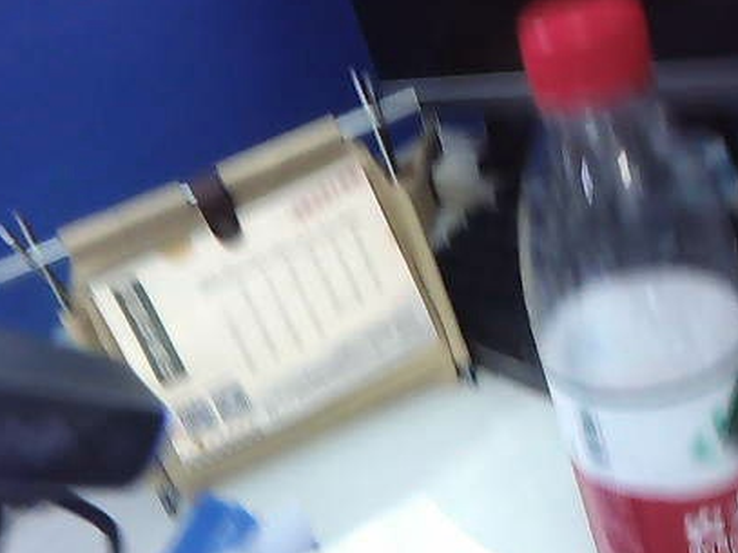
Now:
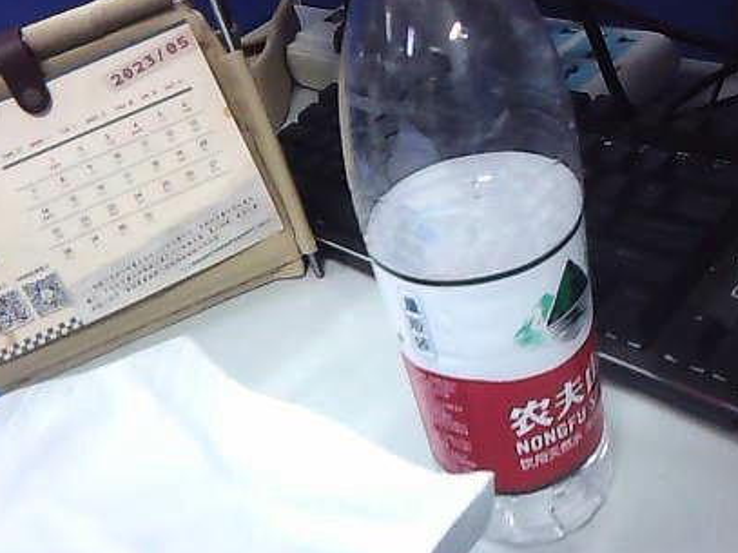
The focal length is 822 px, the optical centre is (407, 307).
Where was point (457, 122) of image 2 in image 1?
[629, 254]
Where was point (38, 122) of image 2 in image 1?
[230, 250]
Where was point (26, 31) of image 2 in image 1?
[219, 170]
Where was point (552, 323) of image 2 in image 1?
[723, 440]
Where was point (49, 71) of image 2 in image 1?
[239, 204]
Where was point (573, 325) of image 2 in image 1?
out of view
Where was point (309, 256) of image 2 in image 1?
[462, 366]
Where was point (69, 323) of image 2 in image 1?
[253, 434]
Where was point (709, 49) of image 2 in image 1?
out of view
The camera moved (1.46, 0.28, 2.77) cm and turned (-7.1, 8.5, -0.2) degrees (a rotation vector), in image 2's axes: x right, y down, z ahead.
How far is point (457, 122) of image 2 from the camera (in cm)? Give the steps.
Match in image 1: (629, 254)
Lens distortion: small
With the camera's turn undone = (629, 254) rotated by (7.1, -8.5, 0.2) degrees = (505, 154)
Parallax in x = 505 - 457 = 48 px
Pixels from centre = 505 - 407 = 98 px
Depth = (focal length * move right - pixels from centre * move ahead) / parallax = (822 * 1.46 - 98 * 2.77) / 48 = (1200.12 - 271.46) / 48 = 928.66 / 48 = 19.3 cm
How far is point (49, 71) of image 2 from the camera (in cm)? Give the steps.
Match in image 1: (239, 204)
Lens distortion: small
With the camera's turn undone = (239, 204) rotated by (7.1, -8.5, 0.2) degrees = (102, 90)
Parallax in x = 102 - 49 = 53 px
Pixels from centre = 102 - 407 = -305 px
Depth = (focal length * move right - pixels from centre * move ahead) / parallax = (822 * 1.46 - (-305) * 2.77) / 53 = (1200.12 - (-844.85)) / 53 = 2044.97 / 53 = 38.6 cm
